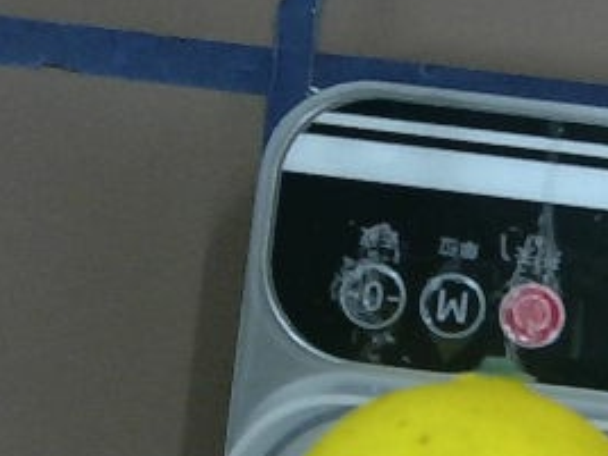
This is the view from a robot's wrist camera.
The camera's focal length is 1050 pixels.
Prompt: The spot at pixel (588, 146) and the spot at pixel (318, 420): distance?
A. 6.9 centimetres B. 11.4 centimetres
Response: A. 6.9 centimetres

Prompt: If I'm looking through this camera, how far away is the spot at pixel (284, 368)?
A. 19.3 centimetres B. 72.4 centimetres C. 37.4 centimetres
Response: A. 19.3 centimetres

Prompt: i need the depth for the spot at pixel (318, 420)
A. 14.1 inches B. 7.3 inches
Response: B. 7.3 inches

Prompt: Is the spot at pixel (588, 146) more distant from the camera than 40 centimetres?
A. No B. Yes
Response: A. No

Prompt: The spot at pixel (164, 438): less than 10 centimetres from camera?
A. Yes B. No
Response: B. No

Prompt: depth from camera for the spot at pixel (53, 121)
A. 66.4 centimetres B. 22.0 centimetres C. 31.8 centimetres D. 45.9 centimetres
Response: B. 22.0 centimetres

